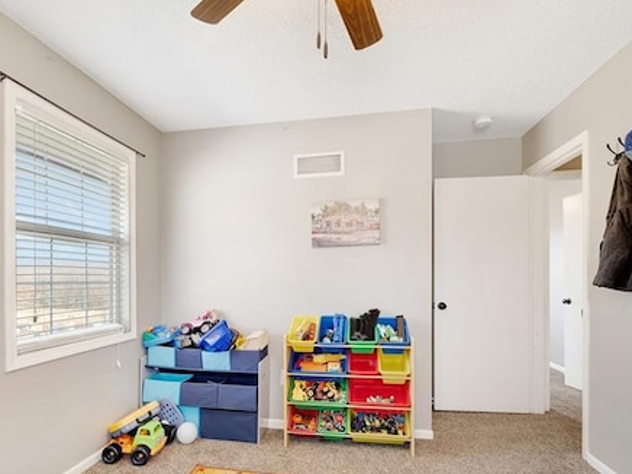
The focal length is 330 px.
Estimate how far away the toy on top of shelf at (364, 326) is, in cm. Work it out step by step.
Endpoints: (370, 308), (370, 340)
Real size ≈ 23.2 cm
Size in pixels = 340 - 308 = 32 px
Depth = focal length * real size / size in pixels = 330 * 23.2 / 32 = 239.2 cm
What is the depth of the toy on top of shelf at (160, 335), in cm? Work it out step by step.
Endpoints: (141, 339), (179, 332)
Real size ≈ 31.1 cm
Size in pixels = sqrt((179 - 141)^2 + (339 - 332)^2) = 39 px
Depth = focal length * real size / size in pixels = 330 * 31.1 / 39 = 263.2 cm
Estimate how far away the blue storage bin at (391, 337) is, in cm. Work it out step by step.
Endpoints: (393, 316), (393, 353)
Real size ≈ 25.9 cm
Size in pixels = 353 - 316 = 37 px
Depth = focal length * real size / size in pixels = 330 * 25.9 / 37 = 231.0 cm
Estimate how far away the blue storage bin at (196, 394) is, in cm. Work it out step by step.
Endpoints: (180, 395), (217, 395)
Real size ≈ 27.8 cm
Size in pixels = 217 - 180 = 37 px
Depth = focal length * real size / size in pixels = 330 * 27.8 / 37 = 247.9 cm
